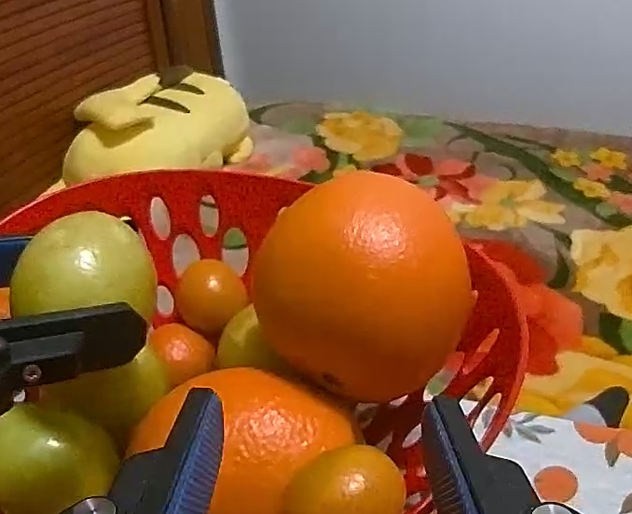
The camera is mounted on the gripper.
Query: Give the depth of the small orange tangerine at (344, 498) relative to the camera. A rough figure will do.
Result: 15 centimetres
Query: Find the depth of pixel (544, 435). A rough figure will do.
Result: 25 centimetres
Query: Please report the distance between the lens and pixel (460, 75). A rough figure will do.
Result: 193 centimetres
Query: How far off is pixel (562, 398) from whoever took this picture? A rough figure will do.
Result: 59 centimetres
